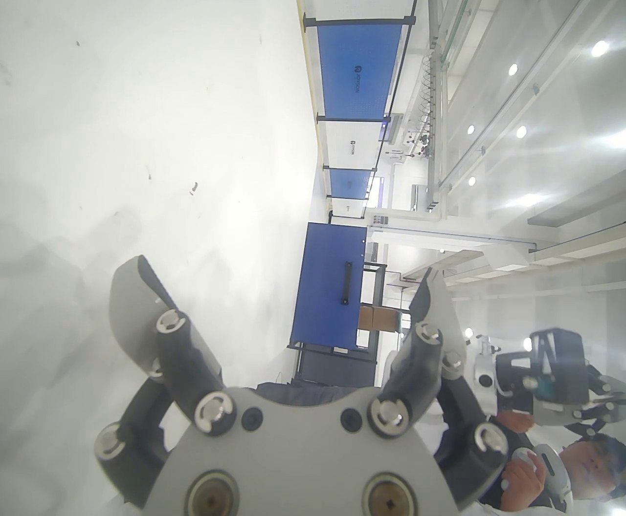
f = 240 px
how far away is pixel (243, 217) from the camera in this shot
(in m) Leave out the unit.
0.271

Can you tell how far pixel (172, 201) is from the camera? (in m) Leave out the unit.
0.157

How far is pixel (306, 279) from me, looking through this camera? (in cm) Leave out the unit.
75.3

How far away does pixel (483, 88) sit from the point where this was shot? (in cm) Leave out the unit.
445.2

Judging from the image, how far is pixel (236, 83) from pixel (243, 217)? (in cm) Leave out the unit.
13.2

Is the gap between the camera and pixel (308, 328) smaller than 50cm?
no

